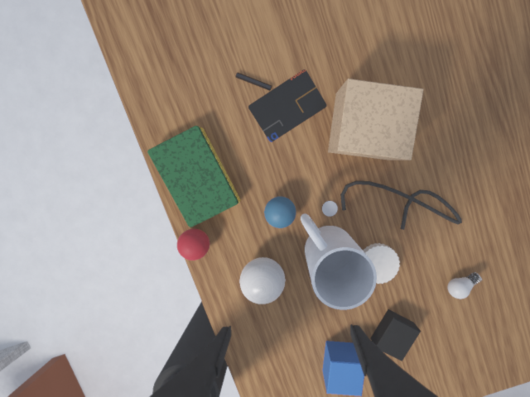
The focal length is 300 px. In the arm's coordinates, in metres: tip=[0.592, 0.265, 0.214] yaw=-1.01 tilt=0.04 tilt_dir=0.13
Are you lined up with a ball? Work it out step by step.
Ball: pixel (280, 212)
Where the gripper would land: (285, 218)
Offset right in the image ≈ -0.007 m
Offset up in the image ≈ 0.008 m
Image right, in the arm's axes = (cos(yaw), sin(yaw)) = (cos(-1.01), sin(-1.01)) = (0.532, -0.847)
Image up, in the arm's axes = (-sin(yaw), cos(yaw)) = (0.847, 0.532)
Move = offset right · image right + offset up · image up = -0.007 · (0.532, -0.847) + 0.008 · (0.847, 0.532) = (0.003, 0.010) m
Target = tip + move = (0.592, 0.265) + (0.003, 0.010) = (0.595, 0.275) m
Length of the move = √(0.003² + 0.010²) = 0.010 m
Lined up (within 0.02 m)? 0.010 < 0.02, so yes
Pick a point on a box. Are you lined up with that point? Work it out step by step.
Box: pixel (375, 120)
Where the gripper would land: (285, 218)
Offset right in the image ≈ 0.094 m
Offset up in the image ≈ 0.110 m
Image right, in the arm's axes = (cos(yaw), sin(yaw)) = (cos(-1.01), sin(-1.01)) = (0.532, -0.847)
Image up, in the arm's axes = (-sin(yaw), cos(yaw)) = (0.847, 0.532)
Move = offset right · image right + offset up · image up = 0.094 · (0.532, -0.847) + 0.110 · (0.847, 0.532) = (0.143, -0.021) m
Target = tip + move = (0.592, 0.265) + (0.143, -0.021) = (0.735, 0.244) m
Length of the move = √(0.143² + (-0.021)²) = 0.145 m
Lined up (within 0.02 m)? 0.145 ≥ 0.02, so no
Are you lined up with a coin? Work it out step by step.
Coin: pixel (330, 208)
Where the gripper would land: (285, 218)
Offset right in the image ≈ 0.058 m
Offset up in the image ≈ 0.005 m
Image right, in the arm's axes = (cos(yaw), sin(yaw)) = (cos(-1.01), sin(-1.01)) = (0.532, -0.847)
Image up, in the arm's axes = (-sin(yaw), cos(yaw)) = (0.847, 0.532)
Move = offset right · image right + offset up · image up = 0.058 · (0.532, -0.847) + 0.005 · (0.847, 0.532) = (0.035, -0.046) m
Target = tip + move = (0.592, 0.265) + (0.035, -0.046) = (0.627, 0.219) m
Length of the move = √(0.035² + (-0.046)²) = 0.058 m
Lined up (within 0.02 m)? 0.058 ≥ 0.02, so no
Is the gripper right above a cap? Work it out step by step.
Cap: pixel (383, 261)
Where the gripper would land: (285, 218)
Offset right in the image ≈ 0.129 m
Offset up in the image ≈ -0.064 m
Image right, in the arm's axes = (cos(yaw), sin(yaw)) = (cos(-1.01), sin(-1.01)) = (0.532, -0.847)
Image up, in the arm's axes = (-sin(yaw), cos(yaw)) = (0.847, 0.532)
Move = offset right · image right + offset up · image up = 0.129 · (0.532, -0.847) + (-0.064) · (0.847, 0.532) = (0.014, -0.143) m
Target = tip + move = (0.592, 0.265) + (0.014, -0.143) = (0.606, 0.122) m
Length of the move = √(0.014² + (-0.143)²) = 0.144 m
Lined up (within 0.02 m)? 0.144 ≥ 0.02, so no
